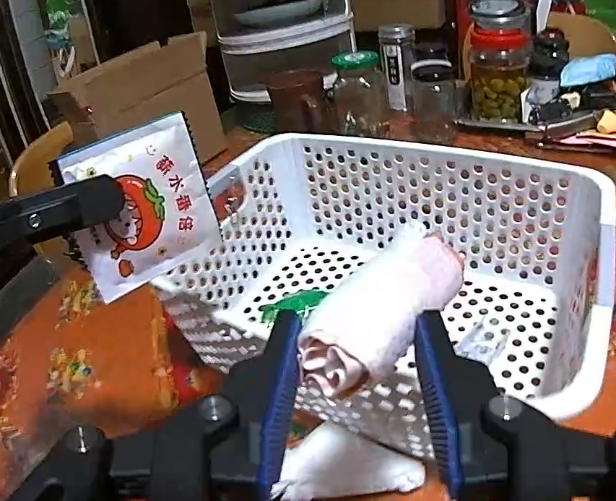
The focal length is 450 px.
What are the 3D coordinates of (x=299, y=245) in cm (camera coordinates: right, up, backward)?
(-0.9, 0.5, -46.0)

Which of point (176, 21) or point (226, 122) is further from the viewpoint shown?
point (176, 21)

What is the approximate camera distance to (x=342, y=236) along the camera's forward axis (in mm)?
448

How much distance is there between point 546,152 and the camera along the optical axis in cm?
53.0

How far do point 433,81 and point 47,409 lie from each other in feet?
1.97

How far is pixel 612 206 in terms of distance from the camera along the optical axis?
0.23 m

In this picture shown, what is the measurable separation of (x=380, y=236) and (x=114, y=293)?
0.924ft

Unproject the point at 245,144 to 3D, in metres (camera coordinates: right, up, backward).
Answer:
(-0.108, 0.177, -0.730)

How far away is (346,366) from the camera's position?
0.12m

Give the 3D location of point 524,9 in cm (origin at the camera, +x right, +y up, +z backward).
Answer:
(32.1, 35.8, -53.6)

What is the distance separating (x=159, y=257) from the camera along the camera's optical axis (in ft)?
0.62

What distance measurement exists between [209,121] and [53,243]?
31.1 cm

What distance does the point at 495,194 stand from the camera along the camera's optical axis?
328 millimetres

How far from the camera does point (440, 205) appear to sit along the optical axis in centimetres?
36.5

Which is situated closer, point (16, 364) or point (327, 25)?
point (16, 364)

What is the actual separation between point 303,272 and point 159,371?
0.545 ft

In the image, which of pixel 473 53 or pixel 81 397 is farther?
pixel 473 53

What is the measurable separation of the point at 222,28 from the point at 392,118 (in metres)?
0.33

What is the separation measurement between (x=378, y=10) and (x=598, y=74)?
1.978 ft

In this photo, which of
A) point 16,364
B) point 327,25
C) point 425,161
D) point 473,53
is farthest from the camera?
point 327,25

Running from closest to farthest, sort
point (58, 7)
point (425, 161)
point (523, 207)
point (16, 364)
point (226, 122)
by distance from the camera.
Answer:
point (523, 207) → point (425, 161) → point (16, 364) → point (226, 122) → point (58, 7)

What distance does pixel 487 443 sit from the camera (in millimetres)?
72

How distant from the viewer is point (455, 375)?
92mm
